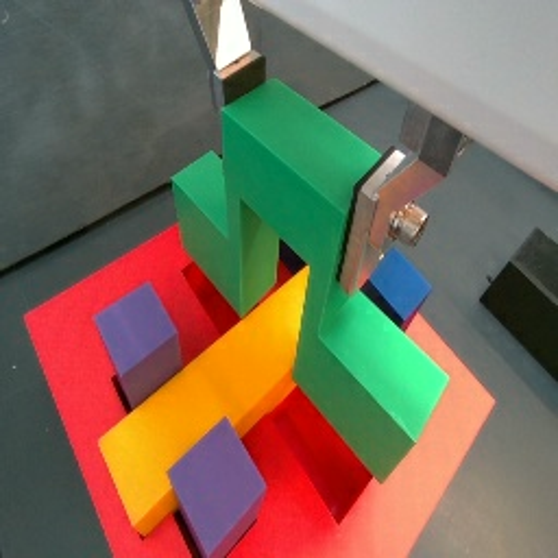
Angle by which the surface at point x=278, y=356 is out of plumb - 89°
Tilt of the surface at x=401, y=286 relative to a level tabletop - 1°
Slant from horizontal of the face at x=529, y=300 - 89°
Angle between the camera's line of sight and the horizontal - 51°
